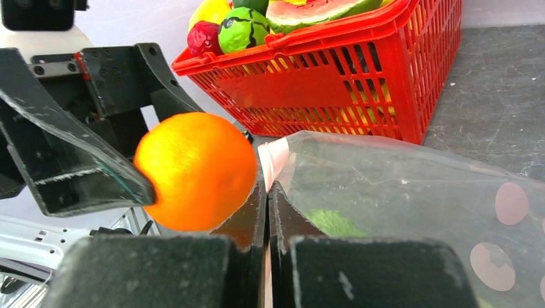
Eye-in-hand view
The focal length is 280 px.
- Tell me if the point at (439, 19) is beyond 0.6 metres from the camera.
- No.
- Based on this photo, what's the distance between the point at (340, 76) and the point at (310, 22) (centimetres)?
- 7.7 centimetres.
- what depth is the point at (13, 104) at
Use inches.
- 5.7 inches.
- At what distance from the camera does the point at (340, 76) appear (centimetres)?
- 34.3 centimetres.
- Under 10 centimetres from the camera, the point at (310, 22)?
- No.
